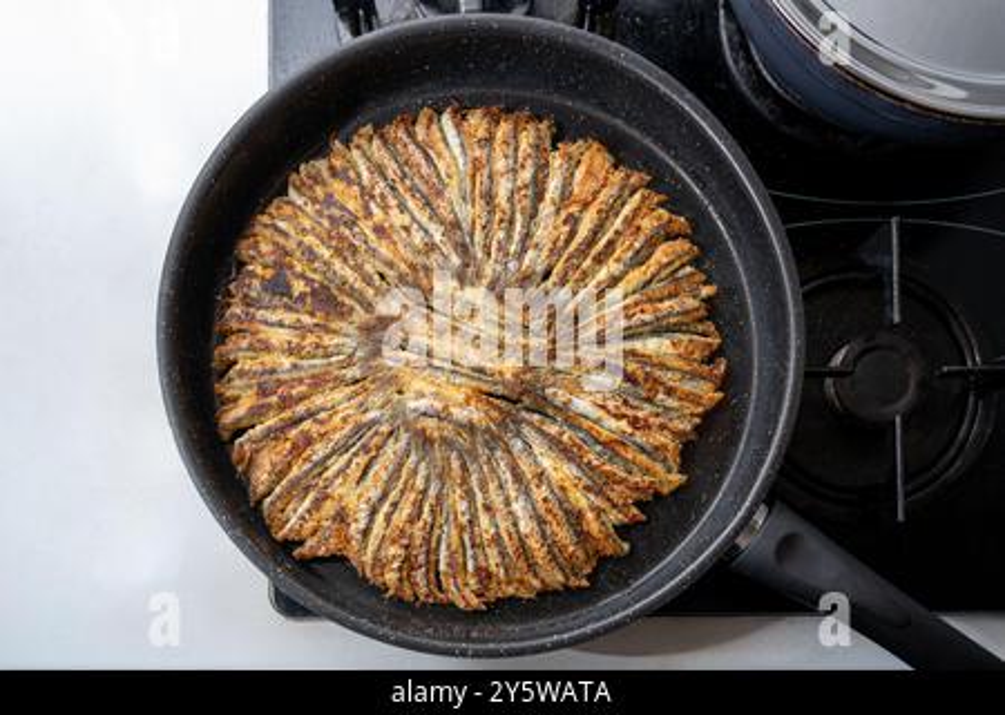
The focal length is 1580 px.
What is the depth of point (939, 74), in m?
0.638
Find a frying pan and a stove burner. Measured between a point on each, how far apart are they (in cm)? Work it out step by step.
Frying pan: pixel (742, 318), depth ≈ 71.2 cm
Stove burner: pixel (883, 389), depth ≈ 74.5 cm
Gap in the image plane ≈ 7.8 cm
Depth gap = 74.5 − 71.2 = 3.3 cm
Straight-line distance = √(gap in the image plane² + depth gap²) = √(7.8² + 3.3²) = 8.5 cm
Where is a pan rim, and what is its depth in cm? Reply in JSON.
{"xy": [751, 195], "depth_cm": 67.9}
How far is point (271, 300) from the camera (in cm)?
70.4
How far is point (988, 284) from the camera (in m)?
0.774
